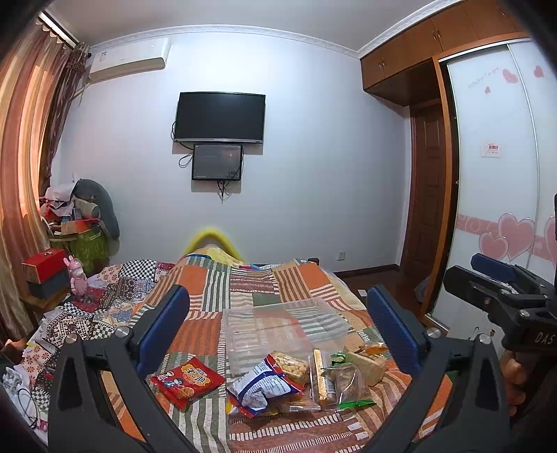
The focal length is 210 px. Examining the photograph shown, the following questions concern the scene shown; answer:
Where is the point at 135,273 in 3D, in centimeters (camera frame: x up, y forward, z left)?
(-27.0, 97.4, 79.8)

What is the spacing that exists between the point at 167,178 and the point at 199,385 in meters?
1.630

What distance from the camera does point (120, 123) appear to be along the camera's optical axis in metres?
1.331

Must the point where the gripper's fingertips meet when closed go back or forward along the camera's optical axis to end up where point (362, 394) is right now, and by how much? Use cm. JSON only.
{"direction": "forward", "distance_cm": 11.3}

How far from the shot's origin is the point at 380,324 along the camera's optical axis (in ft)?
0.319

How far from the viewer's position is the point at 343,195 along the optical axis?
199.1cm

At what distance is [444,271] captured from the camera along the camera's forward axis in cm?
114.2

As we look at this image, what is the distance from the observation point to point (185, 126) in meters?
1.449

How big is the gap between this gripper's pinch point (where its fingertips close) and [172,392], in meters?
0.333

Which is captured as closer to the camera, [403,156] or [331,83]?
[331,83]

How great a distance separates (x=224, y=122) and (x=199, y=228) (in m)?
0.888

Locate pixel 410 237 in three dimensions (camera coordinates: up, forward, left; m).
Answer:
(-0.140, 2.109, -1.501)

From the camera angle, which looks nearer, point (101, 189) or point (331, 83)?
point (101, 189)

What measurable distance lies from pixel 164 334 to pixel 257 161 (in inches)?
68.95

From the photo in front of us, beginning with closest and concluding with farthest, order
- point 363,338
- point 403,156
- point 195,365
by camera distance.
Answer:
1. point 195,365
2. point 363,338
3. point 403,156

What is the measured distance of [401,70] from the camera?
4.121 feet

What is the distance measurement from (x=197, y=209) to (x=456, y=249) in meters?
1.964

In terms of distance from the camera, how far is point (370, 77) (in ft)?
5.483

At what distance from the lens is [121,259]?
1539mm

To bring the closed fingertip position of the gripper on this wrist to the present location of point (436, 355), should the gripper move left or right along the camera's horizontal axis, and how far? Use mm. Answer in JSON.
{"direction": "right", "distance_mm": 60}

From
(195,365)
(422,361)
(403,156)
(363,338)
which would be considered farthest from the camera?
(403,156)

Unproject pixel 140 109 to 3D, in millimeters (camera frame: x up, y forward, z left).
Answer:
(1002, 1362, 1208)

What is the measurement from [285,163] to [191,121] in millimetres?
872

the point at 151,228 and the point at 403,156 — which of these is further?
the point at 403,156

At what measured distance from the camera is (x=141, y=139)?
1426mm

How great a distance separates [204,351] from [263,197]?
58.55 inches

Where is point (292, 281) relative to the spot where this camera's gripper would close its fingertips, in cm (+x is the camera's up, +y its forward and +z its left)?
(-20.8, 78.1, -5.8)
